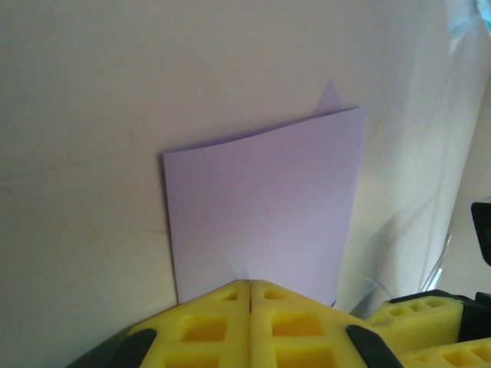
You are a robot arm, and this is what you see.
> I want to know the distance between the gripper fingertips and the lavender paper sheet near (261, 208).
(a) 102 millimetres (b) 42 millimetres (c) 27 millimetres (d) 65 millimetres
(c)
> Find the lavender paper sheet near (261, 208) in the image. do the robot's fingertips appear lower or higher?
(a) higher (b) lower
(b)
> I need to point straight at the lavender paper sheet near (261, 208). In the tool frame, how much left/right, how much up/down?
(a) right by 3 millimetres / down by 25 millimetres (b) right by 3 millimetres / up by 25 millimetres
(b)
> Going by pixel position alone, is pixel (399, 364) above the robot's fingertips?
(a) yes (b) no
(b)
